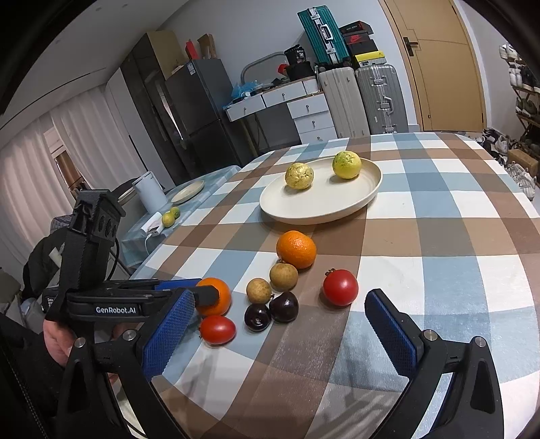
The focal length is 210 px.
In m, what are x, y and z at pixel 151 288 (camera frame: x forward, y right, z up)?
(0.199, -0.147, -0.062)

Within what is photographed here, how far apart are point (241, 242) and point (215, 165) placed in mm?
2269

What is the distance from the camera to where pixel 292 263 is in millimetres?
203

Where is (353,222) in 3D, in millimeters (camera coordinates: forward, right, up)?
(249, 93, 14)

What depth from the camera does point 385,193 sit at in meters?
0.273

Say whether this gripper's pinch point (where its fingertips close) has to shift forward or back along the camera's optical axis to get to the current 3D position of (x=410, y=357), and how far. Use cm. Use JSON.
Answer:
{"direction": "back", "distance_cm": 7.2}

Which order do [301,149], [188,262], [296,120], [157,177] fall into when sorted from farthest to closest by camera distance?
[157,177]
[296,120]
[301,149]
[188,262]

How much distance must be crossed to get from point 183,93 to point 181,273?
2322mm

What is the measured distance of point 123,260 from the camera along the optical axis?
3.361ft

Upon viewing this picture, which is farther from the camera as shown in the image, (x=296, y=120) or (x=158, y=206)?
(x=296, y=120)

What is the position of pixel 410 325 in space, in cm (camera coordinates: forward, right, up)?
(7.1, 5.8, -4.0)

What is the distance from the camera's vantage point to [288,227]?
292 millimetres

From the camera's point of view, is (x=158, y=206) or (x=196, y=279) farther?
(x=158, y=206)

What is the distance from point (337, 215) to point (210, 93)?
2157 mm

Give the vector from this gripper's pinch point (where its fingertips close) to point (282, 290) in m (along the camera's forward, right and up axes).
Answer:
(0.075, 0.002, -0.021)

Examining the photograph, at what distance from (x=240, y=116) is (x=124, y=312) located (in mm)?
2059

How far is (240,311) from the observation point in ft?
0.662

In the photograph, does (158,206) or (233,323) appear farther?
(158,206)

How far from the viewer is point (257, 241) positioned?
291mm

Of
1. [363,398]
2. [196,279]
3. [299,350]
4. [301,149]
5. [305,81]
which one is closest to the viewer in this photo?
[363,398]

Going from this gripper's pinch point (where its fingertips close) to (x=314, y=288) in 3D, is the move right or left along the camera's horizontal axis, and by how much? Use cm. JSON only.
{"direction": "right", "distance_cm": 3.3}

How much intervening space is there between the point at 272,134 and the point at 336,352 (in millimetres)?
2456

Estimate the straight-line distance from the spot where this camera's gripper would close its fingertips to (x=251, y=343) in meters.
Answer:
0.078

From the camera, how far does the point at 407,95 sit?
1468 mm

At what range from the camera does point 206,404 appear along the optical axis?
125 millimetres

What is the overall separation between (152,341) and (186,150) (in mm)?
2774

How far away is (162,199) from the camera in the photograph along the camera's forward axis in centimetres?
105.0
